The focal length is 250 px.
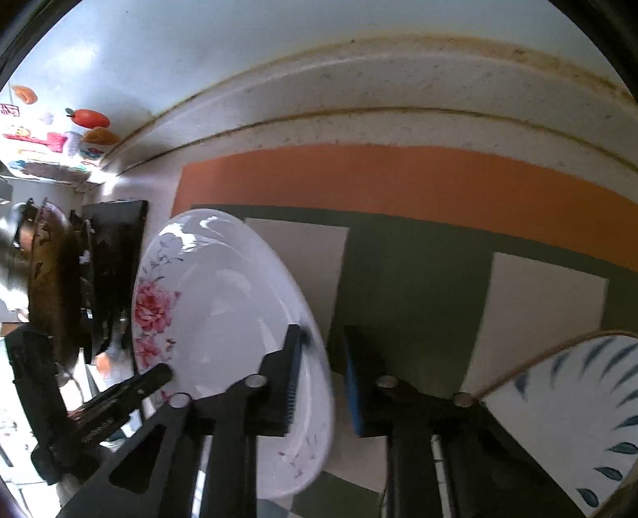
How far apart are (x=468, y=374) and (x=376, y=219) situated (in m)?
0.085

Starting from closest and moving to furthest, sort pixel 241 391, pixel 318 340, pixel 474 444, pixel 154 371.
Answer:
pixel 474 444
pixel 241 391
pixel 318 340
pixel 154 371

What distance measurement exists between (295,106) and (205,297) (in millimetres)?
139

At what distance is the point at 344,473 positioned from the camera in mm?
112

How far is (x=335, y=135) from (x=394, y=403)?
13.0cm

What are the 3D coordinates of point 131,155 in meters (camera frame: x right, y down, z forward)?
(-0.235, -0.133, 0.233)

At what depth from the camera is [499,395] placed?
8.1 centimetres

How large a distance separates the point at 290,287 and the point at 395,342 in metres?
0.054

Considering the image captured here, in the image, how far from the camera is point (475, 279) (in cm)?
9.3

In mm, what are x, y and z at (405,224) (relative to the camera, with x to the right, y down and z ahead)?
(39, -16, 110)

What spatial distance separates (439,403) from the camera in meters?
0.064

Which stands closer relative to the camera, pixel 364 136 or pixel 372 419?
pixel 372 419

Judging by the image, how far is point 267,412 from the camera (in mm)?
64

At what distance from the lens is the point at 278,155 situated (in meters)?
0.146

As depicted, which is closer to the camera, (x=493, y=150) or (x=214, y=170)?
(x=493, y=150)

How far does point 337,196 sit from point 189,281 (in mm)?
122

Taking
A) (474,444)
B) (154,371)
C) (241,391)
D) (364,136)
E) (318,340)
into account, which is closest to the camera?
(474,444)

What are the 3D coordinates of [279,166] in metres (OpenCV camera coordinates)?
(-0.024, -0.056, 0.145)

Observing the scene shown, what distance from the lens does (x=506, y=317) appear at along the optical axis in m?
0.085

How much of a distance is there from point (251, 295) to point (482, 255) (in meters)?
0.123

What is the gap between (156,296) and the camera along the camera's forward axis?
174 millimetres

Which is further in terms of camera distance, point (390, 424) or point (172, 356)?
point (172, 356)

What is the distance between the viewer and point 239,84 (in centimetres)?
11.9
